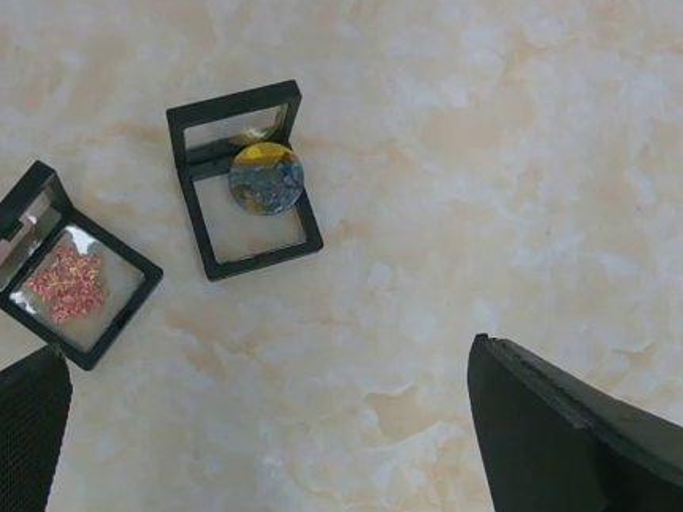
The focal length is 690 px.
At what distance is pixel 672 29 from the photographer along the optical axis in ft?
1.590

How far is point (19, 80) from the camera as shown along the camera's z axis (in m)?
0.406

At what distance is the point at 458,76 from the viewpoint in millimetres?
451

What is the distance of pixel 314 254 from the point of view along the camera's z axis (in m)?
0.405

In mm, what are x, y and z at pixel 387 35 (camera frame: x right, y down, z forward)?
(29, -143, 452)

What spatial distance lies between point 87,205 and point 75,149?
0.036 m

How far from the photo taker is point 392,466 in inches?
14.96

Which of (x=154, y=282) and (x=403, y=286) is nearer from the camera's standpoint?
(x=154, y=282)

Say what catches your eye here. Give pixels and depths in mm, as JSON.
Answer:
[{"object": "brooch", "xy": [65, 281], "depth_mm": 365}]

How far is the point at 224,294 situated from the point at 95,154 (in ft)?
0.379

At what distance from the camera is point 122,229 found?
39.1 centimetres

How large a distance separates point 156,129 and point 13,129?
0.281ft

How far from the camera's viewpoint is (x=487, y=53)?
459 millimetres

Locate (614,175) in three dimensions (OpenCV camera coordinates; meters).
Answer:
(0.170, -0.051, 0.448)

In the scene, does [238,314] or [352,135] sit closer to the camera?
[238,314]

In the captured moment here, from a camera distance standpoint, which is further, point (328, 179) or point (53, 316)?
point (328, 179)

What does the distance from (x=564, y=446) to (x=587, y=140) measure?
37.5 centimetres

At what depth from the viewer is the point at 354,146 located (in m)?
0.428
